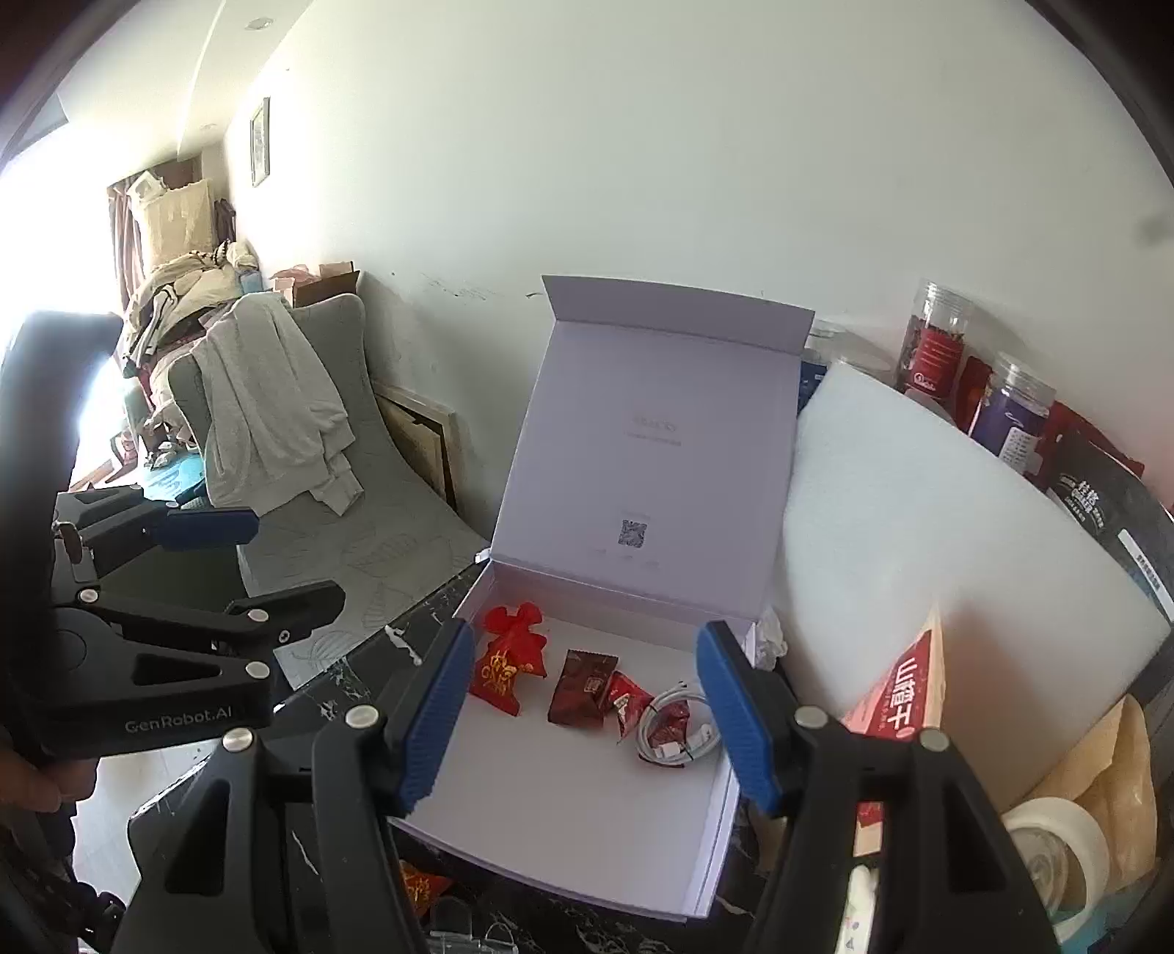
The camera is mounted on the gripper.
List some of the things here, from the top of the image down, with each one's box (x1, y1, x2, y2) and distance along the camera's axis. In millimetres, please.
- lavender cardboard box: [398, 277, 813, 919]; 349 mm
- clear jar with red label: [895, 282, 974, 402]; 279 mm
- gray sweatshirt: [192, 293, 362, 515]; 715 mm
- gray armchair: [169, 294, 486, 688]; 853 mm
- white foam sheet: [397, 563, 737, 919]; 264 mm
- red snack packet: [483, 602, 547, 678]; 328 mm
- red and beige snack bag: [842, 608, 946, 856]; 163 mm
- red snack packet: [469, 643, 520, 716]; 309 mm
- dark red packet: [548, 649, 619, 728]; 312 mm
- red snack packet: [607, 670, 654, 740]; 303 mm
- coiled white cable: [636, 685, 721, 766]; 281 mm
- red snack packet: [641, 700, 690, 765]; 290 mm

